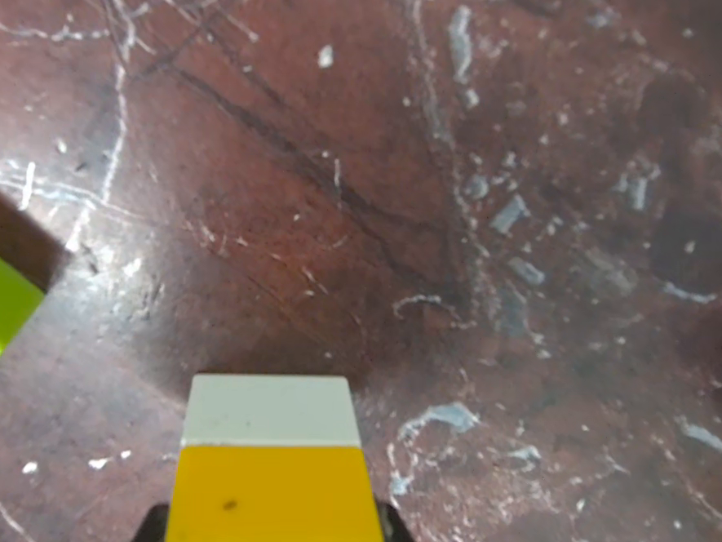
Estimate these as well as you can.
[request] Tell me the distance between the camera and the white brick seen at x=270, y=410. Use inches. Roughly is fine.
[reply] 4 inches
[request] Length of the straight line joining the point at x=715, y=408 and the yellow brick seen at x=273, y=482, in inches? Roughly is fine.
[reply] 4 inches
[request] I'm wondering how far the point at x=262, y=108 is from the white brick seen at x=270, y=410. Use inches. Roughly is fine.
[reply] 2 inches
